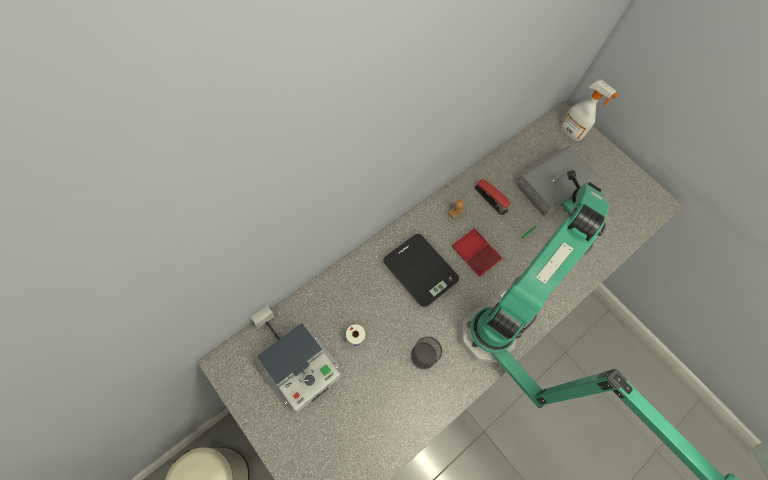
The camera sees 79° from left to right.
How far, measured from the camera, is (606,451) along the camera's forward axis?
7.408 feet

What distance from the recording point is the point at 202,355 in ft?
4.645

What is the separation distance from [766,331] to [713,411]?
28.49 inches

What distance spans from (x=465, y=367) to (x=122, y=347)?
951 mm

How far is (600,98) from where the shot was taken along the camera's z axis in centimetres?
167.6

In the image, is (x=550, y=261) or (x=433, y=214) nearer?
(x=550, y=261)

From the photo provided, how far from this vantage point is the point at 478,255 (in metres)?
1.612

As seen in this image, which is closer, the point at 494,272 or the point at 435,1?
the point at 435,1

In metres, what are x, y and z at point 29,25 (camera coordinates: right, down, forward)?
(-0.332, -0.201, 0.438)

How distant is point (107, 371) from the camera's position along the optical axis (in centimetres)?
108.1

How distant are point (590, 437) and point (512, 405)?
0.399 metres

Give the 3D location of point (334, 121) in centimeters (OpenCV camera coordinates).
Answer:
(-9.6, -23.1, 91.2)

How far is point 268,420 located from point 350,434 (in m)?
0.242

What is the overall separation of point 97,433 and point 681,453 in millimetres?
1469

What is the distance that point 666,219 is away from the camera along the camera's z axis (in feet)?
5.717

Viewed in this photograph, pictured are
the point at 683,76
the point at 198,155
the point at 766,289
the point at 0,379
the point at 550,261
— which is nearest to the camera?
the point at 198,155

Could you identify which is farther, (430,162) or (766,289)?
(766,289)

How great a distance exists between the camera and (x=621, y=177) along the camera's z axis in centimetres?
180.4

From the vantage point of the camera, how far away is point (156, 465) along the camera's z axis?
203.4cm

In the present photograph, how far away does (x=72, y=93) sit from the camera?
51.6cm

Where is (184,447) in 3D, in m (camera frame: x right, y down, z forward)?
(-0.906, 0.942, 2.127)

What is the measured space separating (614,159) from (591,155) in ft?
0.301

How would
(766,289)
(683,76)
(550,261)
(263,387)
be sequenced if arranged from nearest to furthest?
1. (550,261)
2. (263,387)
3. (683,76)
4. (766,289)
